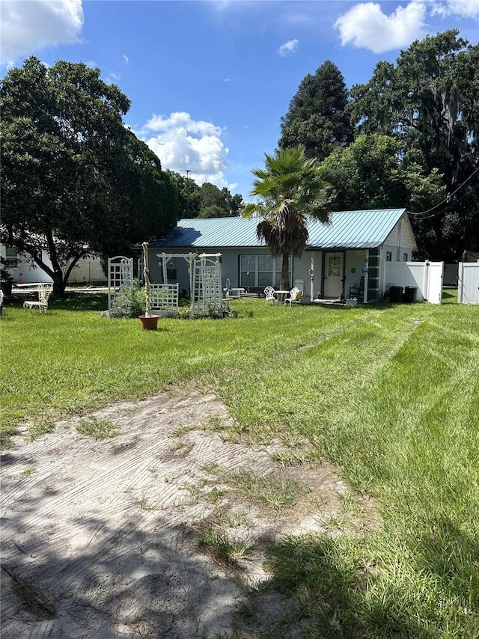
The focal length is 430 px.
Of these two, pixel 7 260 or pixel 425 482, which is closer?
pixel 425 482

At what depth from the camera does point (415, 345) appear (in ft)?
25.7

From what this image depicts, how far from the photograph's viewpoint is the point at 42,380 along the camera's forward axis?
5574 mm

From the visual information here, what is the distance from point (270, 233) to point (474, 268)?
8144mm

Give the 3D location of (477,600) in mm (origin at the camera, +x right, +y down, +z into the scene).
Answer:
(1076, 1273, 1944)

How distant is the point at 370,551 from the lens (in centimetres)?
230

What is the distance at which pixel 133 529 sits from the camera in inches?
100

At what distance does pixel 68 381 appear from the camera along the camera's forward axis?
5535 mm

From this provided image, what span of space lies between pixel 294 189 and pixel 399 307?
5723 millimetres

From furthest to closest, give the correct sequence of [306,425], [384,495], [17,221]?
1. [17,221]
2. [306,425]
3. [384,495]

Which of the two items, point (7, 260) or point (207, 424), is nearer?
point (207, 424)

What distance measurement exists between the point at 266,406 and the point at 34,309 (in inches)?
470

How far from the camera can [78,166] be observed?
15.9 metres

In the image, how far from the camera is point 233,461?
342 centimetres

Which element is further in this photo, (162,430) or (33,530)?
(162,430)

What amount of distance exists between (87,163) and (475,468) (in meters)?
16.9

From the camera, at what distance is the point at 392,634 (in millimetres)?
1807

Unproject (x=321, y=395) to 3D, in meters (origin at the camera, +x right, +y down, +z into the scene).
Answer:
(0.94, 0.87, 4.90)

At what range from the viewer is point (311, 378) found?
5586 mm

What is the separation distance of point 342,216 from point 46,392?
57.7 feet

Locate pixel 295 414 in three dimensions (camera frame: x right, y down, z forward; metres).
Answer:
(0.56, 0.96, 4.31)

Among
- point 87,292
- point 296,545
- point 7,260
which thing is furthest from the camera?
point 87,292

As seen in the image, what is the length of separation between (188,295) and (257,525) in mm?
17951
